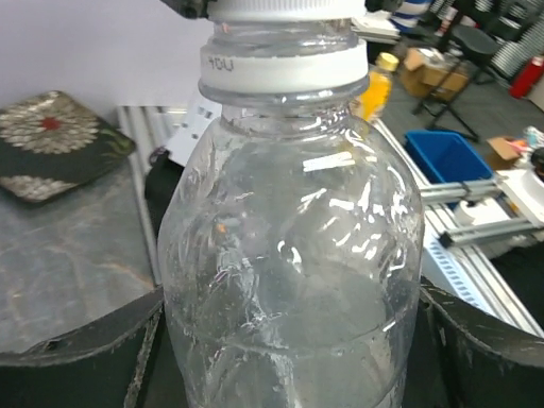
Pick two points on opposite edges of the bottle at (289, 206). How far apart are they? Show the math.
True size ≈ 5.9 cm
Opposite edges: (169, 206), (422, 206)
Size in pixels = 422 − 169 = 253 px
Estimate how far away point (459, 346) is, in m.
0.075
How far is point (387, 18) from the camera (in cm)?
141.5
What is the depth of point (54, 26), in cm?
61.3
